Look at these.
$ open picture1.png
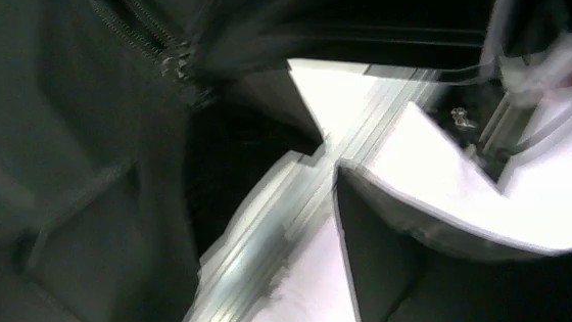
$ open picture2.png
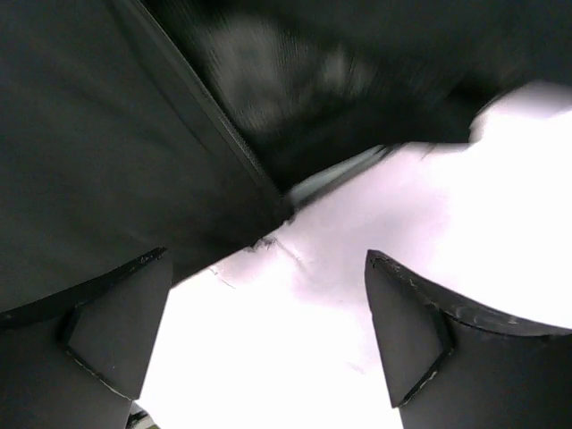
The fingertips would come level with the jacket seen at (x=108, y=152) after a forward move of 0.06 meters.
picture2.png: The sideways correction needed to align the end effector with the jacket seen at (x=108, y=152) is 0.09 meters to the left.
